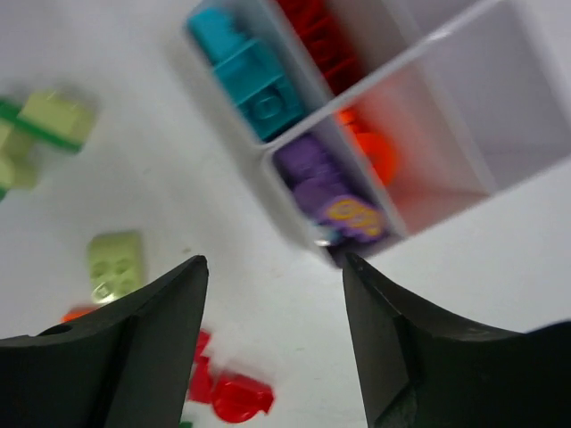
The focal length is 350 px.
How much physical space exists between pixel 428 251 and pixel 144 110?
269 millimetres

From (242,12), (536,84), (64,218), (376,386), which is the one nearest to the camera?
(376,386)

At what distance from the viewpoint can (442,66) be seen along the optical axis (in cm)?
23.9

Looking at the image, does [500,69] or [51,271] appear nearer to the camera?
[500,69]

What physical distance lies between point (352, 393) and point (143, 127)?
0.947ft

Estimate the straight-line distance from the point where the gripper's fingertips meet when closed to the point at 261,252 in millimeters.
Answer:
146

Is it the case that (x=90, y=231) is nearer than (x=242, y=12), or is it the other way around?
(x=242, y=12)

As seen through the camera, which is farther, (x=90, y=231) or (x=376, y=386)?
(x=90, y=231)

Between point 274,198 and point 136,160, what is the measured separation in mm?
113

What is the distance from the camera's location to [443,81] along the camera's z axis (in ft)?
0.808

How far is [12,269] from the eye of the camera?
26.4 centimetres

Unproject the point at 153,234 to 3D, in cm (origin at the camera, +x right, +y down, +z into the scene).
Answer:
(-10.6, 1.5, 27.9)

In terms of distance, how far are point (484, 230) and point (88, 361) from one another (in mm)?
343

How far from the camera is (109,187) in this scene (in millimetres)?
272

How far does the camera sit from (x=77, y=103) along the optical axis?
0.265 meters

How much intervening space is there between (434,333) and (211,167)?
0.244 m

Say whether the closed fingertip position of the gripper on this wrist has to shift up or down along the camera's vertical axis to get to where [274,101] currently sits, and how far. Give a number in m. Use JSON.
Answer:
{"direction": "up", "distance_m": 0.089}

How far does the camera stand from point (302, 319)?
0.303 metres

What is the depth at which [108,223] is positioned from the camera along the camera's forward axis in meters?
0.273

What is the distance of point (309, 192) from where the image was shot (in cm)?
21.6

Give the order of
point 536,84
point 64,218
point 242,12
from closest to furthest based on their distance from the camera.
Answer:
point 536,84
point 242,12
point 64,218

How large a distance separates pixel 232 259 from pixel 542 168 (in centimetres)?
22.0

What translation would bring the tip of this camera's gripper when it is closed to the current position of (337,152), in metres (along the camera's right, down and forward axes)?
(0.039, -0.062, 0.086)

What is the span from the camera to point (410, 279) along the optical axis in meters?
0.317

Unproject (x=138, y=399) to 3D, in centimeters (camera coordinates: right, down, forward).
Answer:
(-3.4, 4.2, 8.0)

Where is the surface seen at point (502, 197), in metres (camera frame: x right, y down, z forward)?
(0.202, -0.018, 0.327)

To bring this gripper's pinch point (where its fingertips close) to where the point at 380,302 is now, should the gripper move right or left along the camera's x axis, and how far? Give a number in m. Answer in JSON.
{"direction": "right", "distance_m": 0.029}
